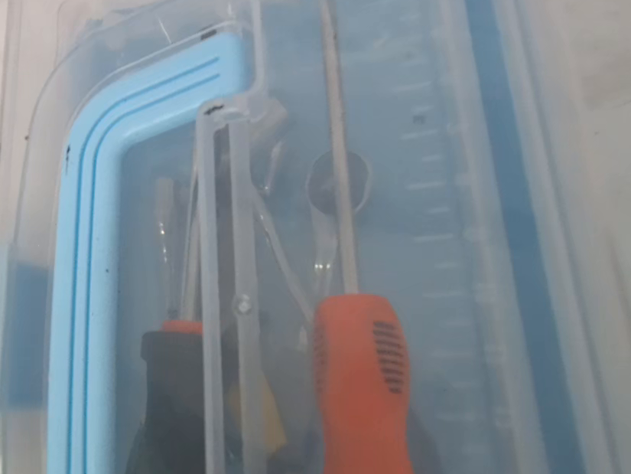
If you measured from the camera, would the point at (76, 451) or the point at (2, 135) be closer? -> The point at (76, 451).
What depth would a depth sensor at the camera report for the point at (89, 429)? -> Approx. 111 millimeters.
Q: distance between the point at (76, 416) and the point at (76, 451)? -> Approx. 7 millimeters.
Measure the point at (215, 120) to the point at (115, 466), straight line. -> Approx. 82 millimeters.
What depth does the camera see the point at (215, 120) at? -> Approx. 130 millimeters.
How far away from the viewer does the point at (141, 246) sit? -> Approx. 126 millimeters.
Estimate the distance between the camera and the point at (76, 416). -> Approx. 111 millimeters.
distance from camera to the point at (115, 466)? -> Approx. 110 millimeters.
